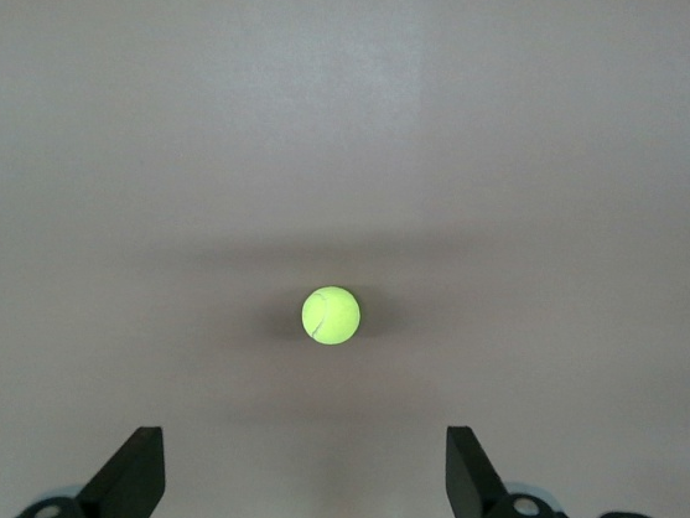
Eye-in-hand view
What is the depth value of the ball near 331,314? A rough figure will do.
509 mm

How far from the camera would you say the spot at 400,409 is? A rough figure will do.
617 mm

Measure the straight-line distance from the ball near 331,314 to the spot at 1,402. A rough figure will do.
453 mm

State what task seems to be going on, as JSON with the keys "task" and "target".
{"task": "approaching an object, probably to pick it up", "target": "tennis ball"}

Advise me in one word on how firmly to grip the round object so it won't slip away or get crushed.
Moderately

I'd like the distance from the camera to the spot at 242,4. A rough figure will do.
506 mm

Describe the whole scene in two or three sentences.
A bright yellow-green tennis ball sits near the middle of a plain, pale grey surface. Two black gripper fingers reach in from the bottom left and bottom right corners. Soft shadows surround the ball, and nothing else is on the surface.

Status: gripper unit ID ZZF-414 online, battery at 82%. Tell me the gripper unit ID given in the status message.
ZZF-414

